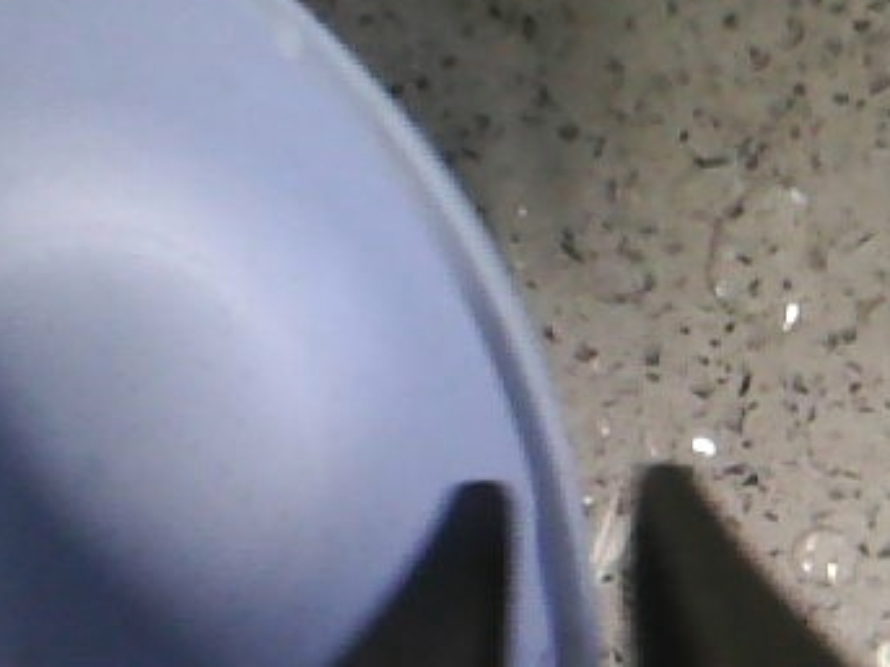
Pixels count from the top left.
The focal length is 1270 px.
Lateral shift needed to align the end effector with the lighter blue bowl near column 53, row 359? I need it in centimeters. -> left by 6.9 centimeters
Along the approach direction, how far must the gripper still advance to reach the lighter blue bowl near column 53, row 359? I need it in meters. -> 0.054 meters
